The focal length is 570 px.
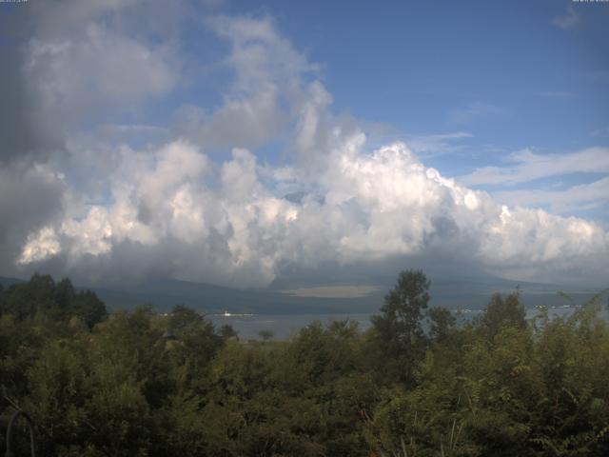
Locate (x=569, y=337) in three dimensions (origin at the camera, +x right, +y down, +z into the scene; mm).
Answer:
(6248, 2569, 13430)

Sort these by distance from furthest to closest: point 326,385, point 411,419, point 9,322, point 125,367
1. point 9,322
2. point 326,385
3. point 125,367
4. point 411,419

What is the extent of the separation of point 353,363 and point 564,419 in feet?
66.5

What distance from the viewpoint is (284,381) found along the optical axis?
2234cm

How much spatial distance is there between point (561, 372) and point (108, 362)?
12.3 meters

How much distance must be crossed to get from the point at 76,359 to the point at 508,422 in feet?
37.2

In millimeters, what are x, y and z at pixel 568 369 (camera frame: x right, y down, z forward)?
(5929, 3173, 12789)

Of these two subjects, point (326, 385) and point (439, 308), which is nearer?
point (326, 385)

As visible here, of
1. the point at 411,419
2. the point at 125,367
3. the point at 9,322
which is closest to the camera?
the point at 411,419

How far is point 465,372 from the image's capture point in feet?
52.2

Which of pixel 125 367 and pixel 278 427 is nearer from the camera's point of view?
pixel 278 427

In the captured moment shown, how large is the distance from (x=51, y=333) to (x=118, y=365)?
16565mm

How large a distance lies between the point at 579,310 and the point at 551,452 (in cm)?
346

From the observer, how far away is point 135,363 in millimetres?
19109

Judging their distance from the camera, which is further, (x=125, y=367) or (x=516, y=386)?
(x=125, y=367)

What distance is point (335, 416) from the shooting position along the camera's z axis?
16.8 meters

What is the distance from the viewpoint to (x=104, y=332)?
97.9 feet

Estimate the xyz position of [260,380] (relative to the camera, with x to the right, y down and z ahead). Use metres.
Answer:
(-1.75, 5.99, 22.47)

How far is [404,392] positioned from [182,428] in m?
6.32

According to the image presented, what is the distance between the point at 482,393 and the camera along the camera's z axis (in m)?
13.5

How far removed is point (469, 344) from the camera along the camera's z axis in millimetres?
17344

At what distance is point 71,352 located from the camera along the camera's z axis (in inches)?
679

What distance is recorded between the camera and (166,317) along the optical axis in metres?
40.3
